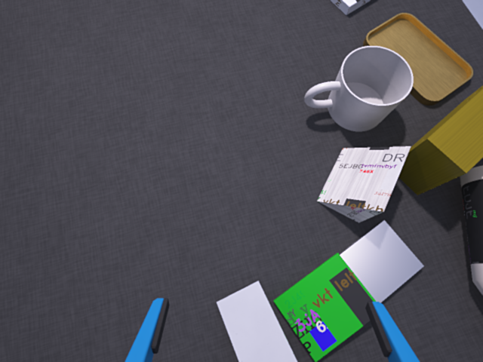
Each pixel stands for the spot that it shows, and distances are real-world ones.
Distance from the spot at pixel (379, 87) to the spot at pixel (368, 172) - 139 mm
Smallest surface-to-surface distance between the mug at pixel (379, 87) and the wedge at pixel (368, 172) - 29 mm
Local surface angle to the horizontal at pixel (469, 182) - 87 degrees
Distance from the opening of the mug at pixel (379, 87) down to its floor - 63 mm
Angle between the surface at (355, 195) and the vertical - 40 degrees
